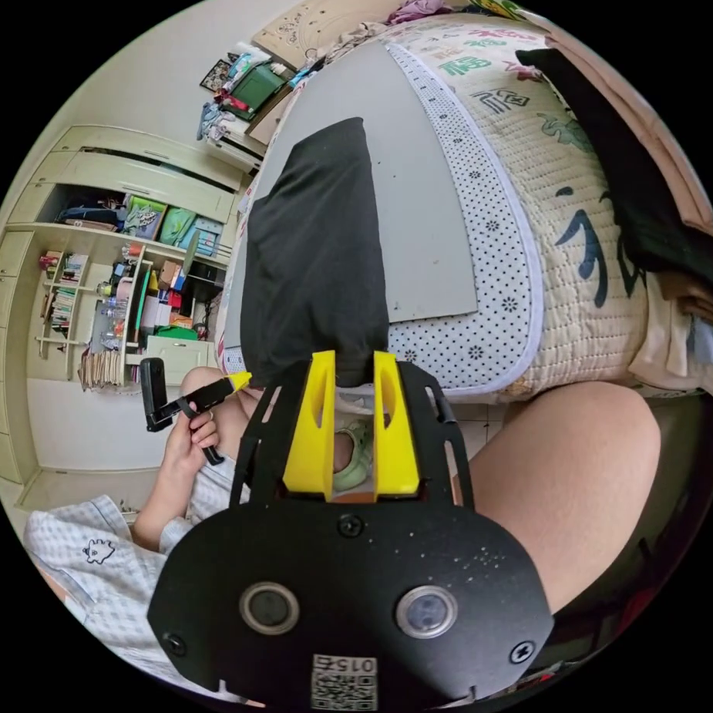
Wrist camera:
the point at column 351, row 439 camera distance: 60.1 cm
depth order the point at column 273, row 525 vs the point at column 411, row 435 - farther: the point at column 411, row 435
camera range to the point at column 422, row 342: 16.8 cm
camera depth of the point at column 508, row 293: 12.5 cm
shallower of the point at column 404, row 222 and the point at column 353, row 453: the point at column 404, row 222
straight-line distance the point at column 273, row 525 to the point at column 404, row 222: 22.1 cm
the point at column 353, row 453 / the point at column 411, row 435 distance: 54.8 cm
